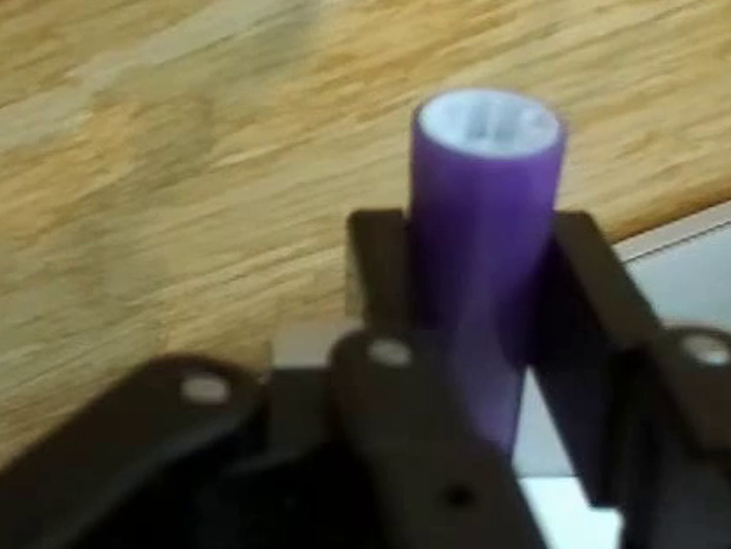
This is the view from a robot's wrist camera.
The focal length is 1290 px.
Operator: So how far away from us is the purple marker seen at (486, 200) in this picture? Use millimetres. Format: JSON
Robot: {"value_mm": 157}
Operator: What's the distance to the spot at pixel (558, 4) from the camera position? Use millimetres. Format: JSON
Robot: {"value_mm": 295}
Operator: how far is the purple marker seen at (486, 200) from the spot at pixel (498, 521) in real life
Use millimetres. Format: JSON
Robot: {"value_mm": 66}
